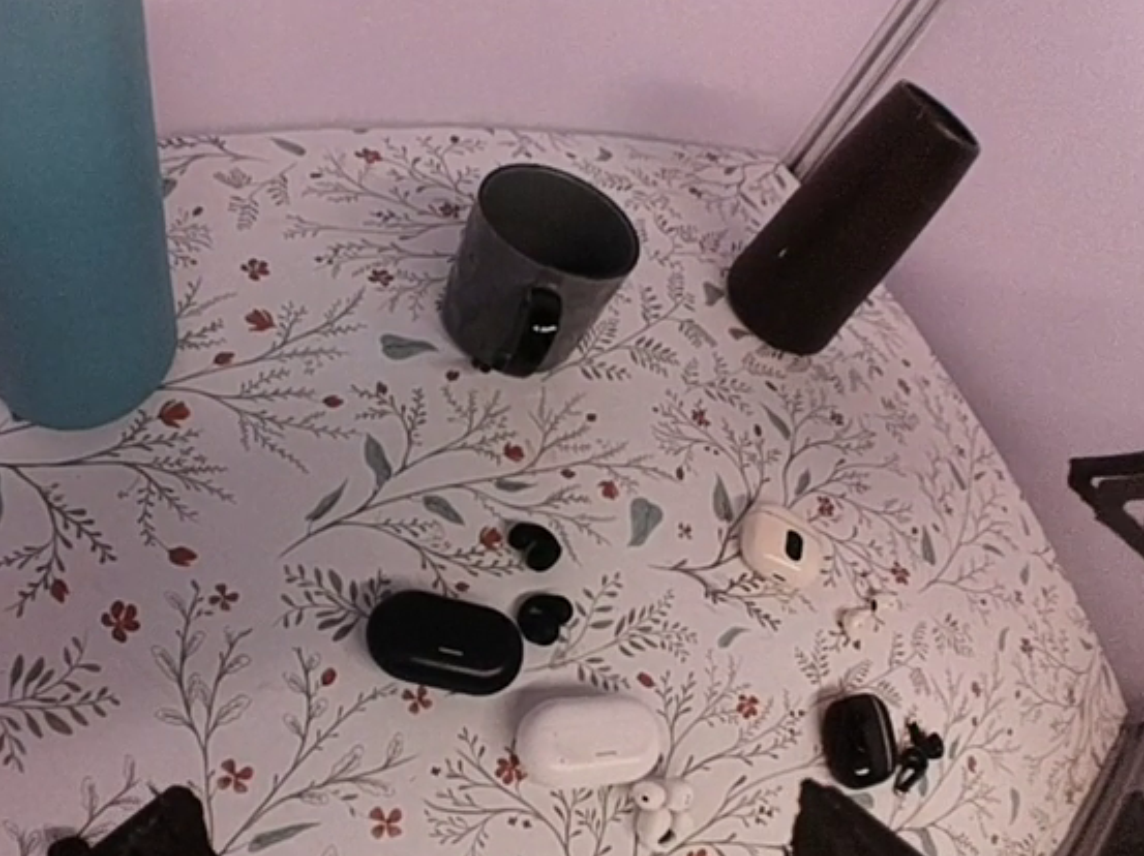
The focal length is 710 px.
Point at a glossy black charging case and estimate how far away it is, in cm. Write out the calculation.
Location: (429, 639)
Opposite edges: (367, 625), (520, 661)
Apparent span = √((520 − 367)² + (661 − 625)²) = 157 px
Physical span ≈ 6.5 cm
Distance from the camera = focal length × physical span ÷ apparent span = 710 × 6.5 ÷ 157 = 29.4 cm
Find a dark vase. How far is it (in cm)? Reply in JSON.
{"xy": [838, 236], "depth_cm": 41.6}
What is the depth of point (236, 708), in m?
0.26
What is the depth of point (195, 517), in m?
0.29
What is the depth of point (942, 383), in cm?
58.4
